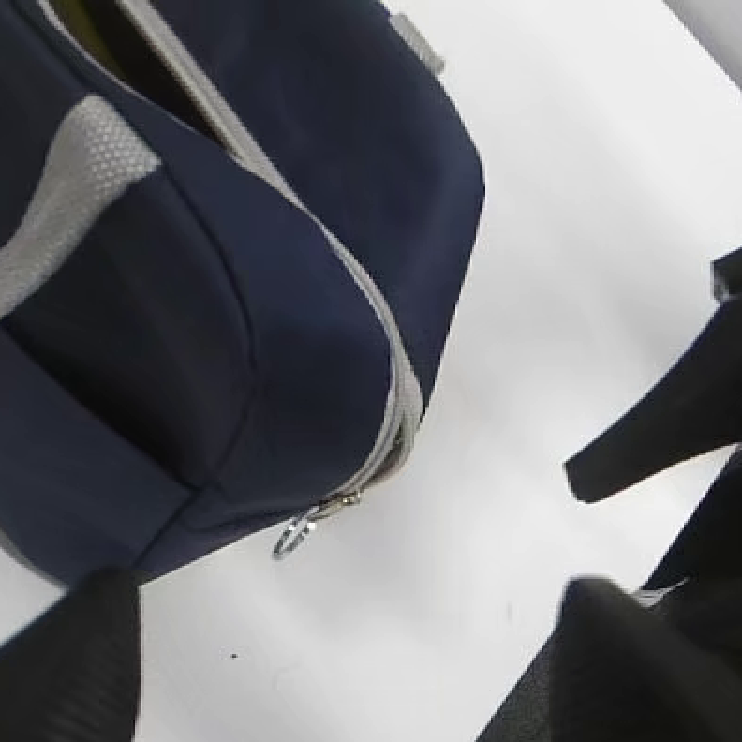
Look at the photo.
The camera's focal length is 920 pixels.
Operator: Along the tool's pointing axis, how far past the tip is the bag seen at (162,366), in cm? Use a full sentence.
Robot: Along the tool axis, the bag seen at (162,366) sits beyond the tool tip by 10.8 cm.
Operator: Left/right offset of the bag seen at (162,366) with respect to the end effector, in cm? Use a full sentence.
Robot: To line the gripper up with the bag seen at (162,366), it needs to move 4.5 cm left.
